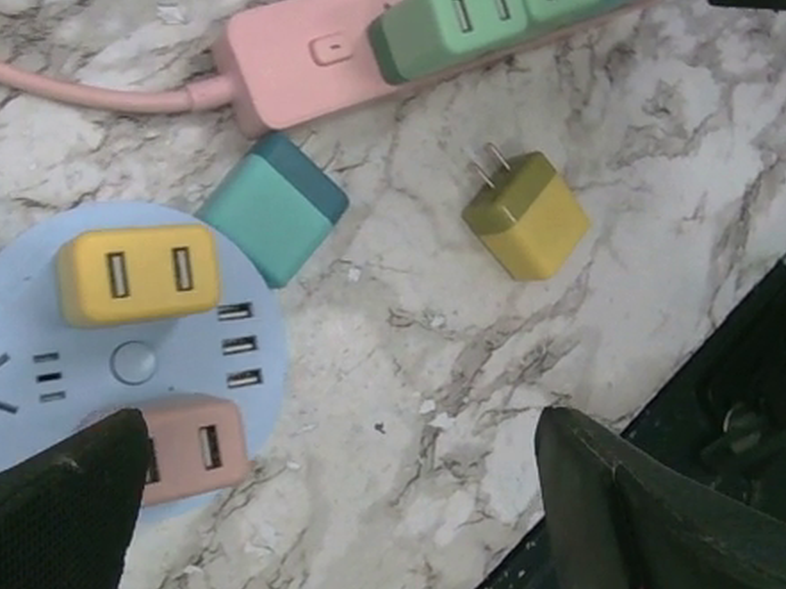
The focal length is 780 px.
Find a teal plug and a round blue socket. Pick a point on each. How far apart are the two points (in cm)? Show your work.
Teal plug: pixel (275, 206), depth ≈ 28.3 cm
Round blue socket: pixel (43, 372), depth ≈ 24.3 cm
Gap in the image plane ≈ 9.0 cm
Depth gap = 28.3 - 24.3 = 4.0 cm
Straight-line distance = √(gap in the image plane² + depth gap²) = √(9.0² + 4.0²) = 9.8 cm
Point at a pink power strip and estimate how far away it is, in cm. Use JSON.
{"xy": [296, 59], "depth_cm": 28.6}
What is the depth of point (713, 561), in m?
0.07
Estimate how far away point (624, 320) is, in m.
0.40
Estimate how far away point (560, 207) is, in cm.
34.7
